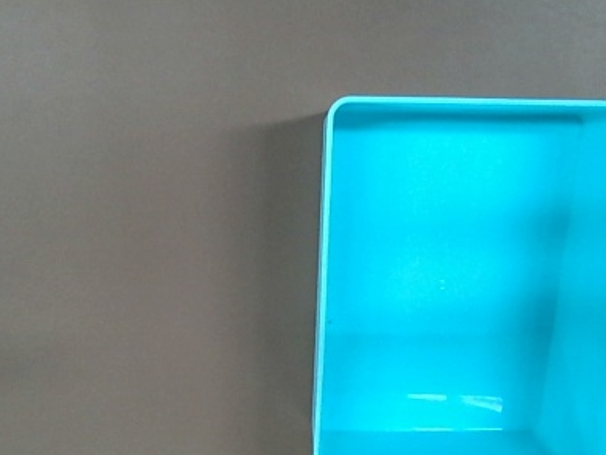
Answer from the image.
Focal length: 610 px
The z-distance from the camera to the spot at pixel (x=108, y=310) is 53.0 cm.
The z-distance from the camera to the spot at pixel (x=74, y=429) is 55.1 cm.
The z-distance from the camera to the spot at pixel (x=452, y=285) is 55.1 cm.
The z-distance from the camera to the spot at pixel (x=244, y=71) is 49.8 cm.
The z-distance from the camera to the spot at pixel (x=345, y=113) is 51.1 cm.
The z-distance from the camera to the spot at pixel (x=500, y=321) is 56.2 cm.
